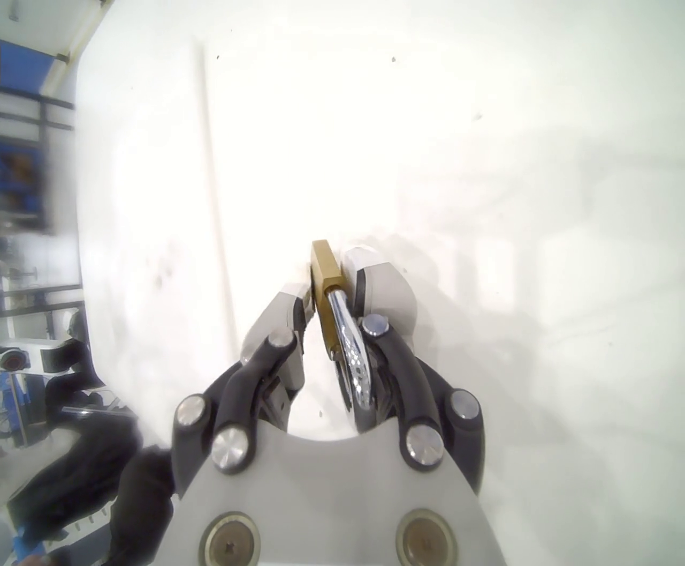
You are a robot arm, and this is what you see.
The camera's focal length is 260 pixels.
[INFO] extra camera distance the surface at x=314, y=114 compared to the surface at x=306, y=498: 9.5cm
[INFO] closer: the surface at x=181, y=300 or the surface at x=532, y=379: the surface at x=532, y=379
[INFO] the surface at x=241, y=125 camera distance: 17.9cm
[INFO] estimated depth of the surface at x=370, y=227: 13.2cm
[INFO] estimated depth of the surface at x=142, y=98: 26.1cm
